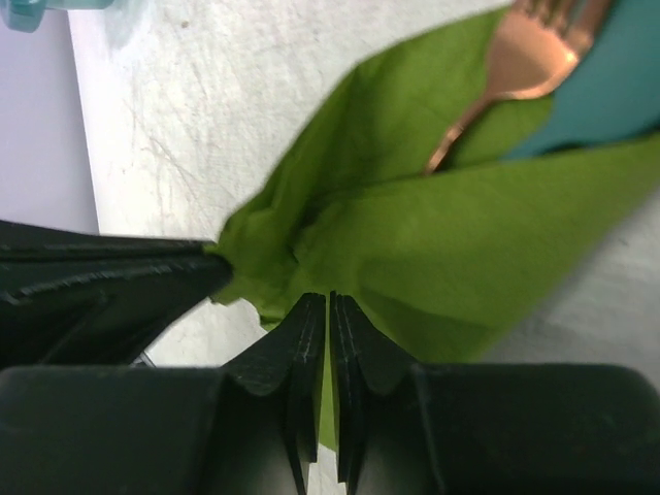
fingers to the green napkin near 450,255 how far
A: 5.2 cm
B: 1.5 cm
C: 2.3 cm
D: 3.4 cm
A
Is the teal spoon near 608,103 less than 5.8 cm away from the gripper tips or not?
A: Yes
B: No
B
The fork near 539,43 is to the right of the end effector, true?
A: Yes
B: No
A
